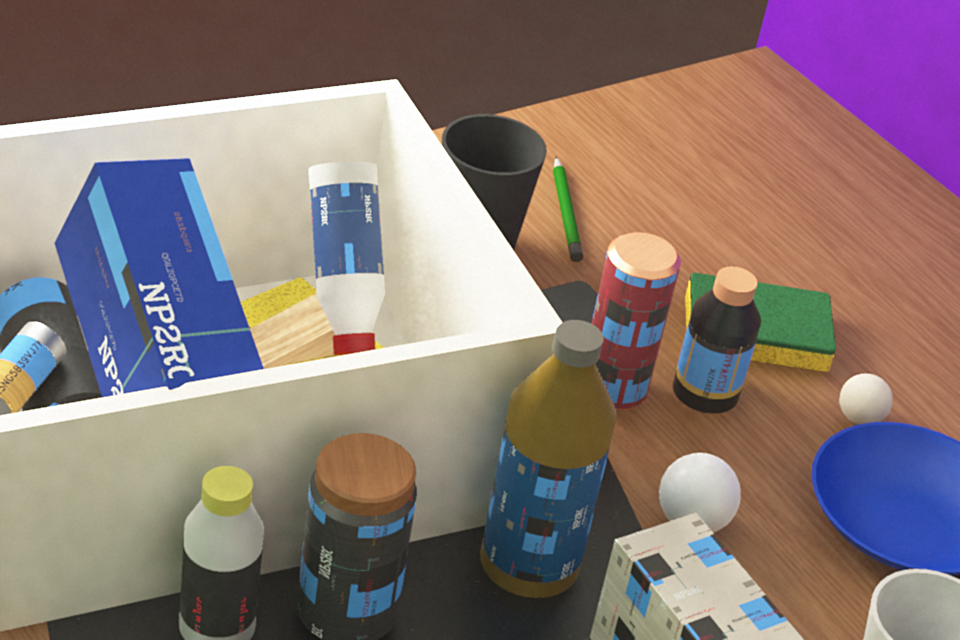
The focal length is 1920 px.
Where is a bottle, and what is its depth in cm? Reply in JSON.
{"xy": [221, 560], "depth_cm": 116.0}
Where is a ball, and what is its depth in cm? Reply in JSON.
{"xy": [866, 399], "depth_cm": 144.7}
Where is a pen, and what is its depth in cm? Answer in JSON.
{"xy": [567, 212], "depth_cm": 161.9}
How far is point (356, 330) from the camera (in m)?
1.350
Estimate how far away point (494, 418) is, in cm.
126.5
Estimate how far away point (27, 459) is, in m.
1.120
